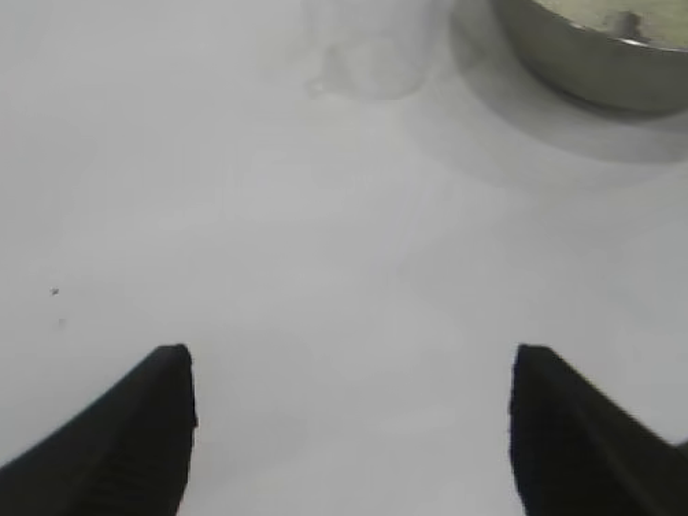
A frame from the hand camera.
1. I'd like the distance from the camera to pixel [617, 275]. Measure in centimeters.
Roughly 38.1 cm.
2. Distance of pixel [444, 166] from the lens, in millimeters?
Roughly 423 mm.
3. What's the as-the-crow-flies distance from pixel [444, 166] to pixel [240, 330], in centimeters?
Roughly 15.6 cm.
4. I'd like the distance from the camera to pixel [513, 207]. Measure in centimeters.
Roughly 40.6 cm.
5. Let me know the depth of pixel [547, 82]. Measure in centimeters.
Roughly 45.5 cm.
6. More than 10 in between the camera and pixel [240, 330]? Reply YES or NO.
YES.
